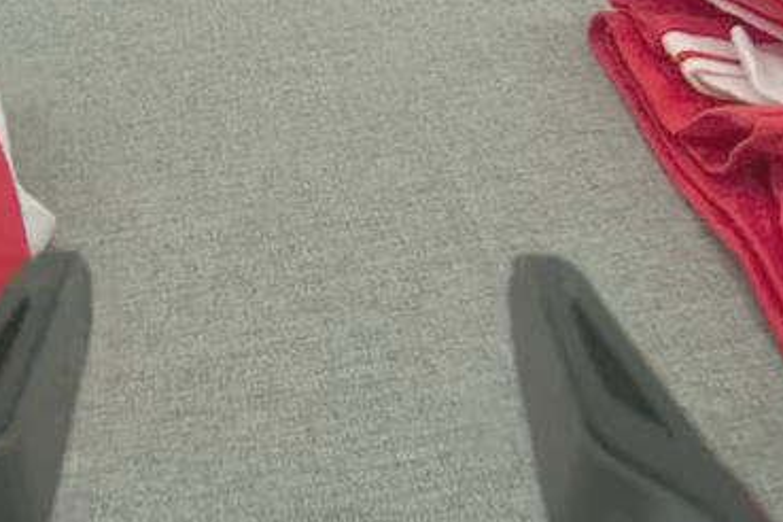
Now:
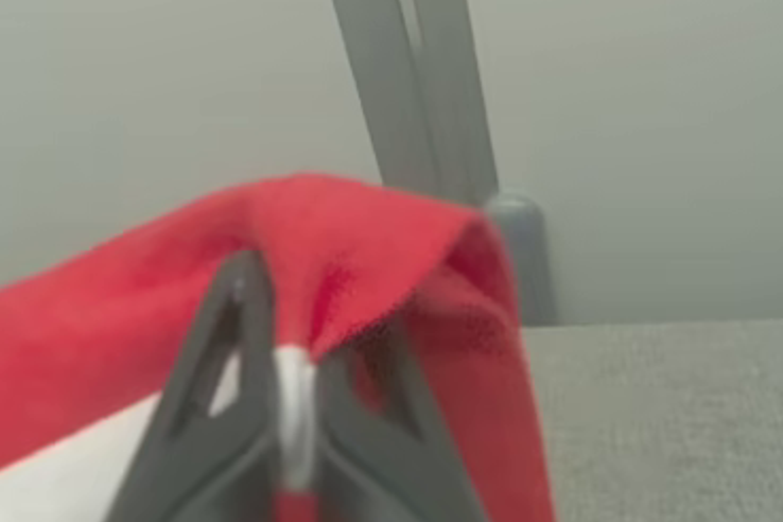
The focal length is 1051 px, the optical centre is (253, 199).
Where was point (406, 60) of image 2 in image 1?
out of view
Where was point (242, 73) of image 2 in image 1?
out of view
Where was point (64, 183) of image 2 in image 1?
out of view
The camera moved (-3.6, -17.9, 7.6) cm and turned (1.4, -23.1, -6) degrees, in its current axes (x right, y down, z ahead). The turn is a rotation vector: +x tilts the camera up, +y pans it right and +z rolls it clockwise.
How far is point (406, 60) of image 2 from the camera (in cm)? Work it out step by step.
Same point in image 1: out of view, so can't triangulate
Depth by eye ~ 64.0 cm
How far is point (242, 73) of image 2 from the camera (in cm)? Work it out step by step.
Same point in image 1: out of view, so can't triangulate
Depth by eye ~ 67.9 cm
